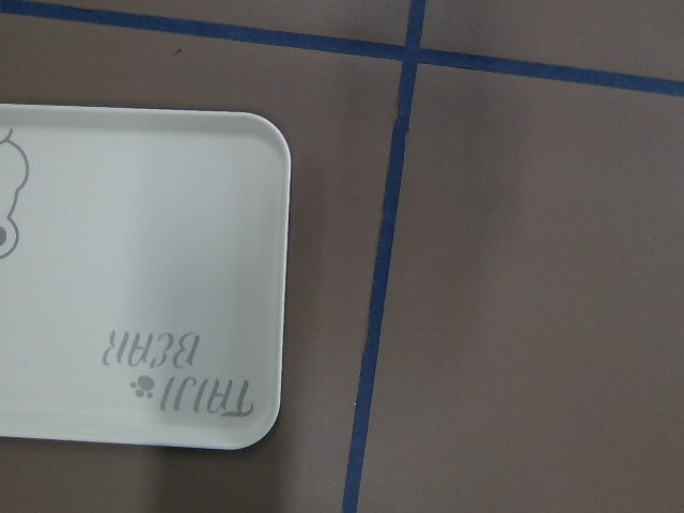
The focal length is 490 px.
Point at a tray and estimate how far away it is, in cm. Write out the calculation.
Position in the image: (143, 216)
Endpoints: (134, 443), (146, 109)
Size in pixels = √((146 − 134)² + (443 − 109)²) = 334 px
Real size ≈ 22.8 cm
Distance = focal length × real size ÷ size in pixels = 490 × 22.8 ÷ 334 = 33.4 cm
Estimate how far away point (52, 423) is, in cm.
33.8
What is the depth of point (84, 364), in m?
0.339
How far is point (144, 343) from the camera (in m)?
0.339
